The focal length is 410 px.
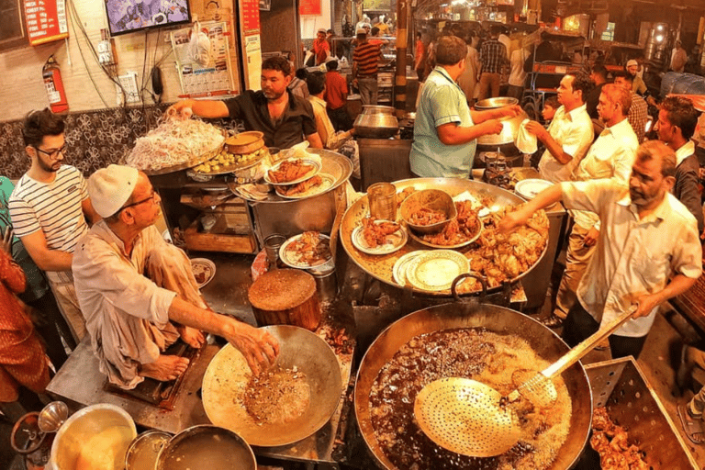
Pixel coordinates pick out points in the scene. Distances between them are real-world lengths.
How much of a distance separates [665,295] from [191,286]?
10.8 ft

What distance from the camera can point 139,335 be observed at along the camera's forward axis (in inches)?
103

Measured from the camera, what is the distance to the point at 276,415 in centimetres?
237

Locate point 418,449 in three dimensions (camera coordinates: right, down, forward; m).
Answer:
(0.33, 1.09, 2.08)

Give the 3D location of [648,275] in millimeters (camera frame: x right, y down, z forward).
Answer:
(2186, 302, 3023)

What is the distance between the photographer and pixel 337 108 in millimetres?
9820

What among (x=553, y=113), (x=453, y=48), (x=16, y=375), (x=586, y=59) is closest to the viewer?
(x=16, y=375)

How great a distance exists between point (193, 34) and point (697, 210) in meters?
5.91

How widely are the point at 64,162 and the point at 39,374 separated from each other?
5008 mm

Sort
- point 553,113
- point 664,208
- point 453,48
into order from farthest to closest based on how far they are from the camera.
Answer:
1. point 553,113
2. point 453,48
3. point 664,208

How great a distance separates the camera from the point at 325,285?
3271 millimetres

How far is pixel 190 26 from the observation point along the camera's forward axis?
5.34 metres

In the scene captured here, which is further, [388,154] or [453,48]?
[388,154]

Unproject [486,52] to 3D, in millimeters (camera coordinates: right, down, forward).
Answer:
(3942, -5341, 12000)

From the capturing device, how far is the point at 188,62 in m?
5.56

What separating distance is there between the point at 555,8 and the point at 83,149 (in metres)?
21.9

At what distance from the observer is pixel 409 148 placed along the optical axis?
5754 mm

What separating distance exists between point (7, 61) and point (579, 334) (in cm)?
970

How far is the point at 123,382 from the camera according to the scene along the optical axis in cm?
270

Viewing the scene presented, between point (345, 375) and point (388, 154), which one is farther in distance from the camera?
point (388, 154)

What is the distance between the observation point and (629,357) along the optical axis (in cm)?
261

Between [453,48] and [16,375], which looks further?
[453,48]

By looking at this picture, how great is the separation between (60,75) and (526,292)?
25.2ft
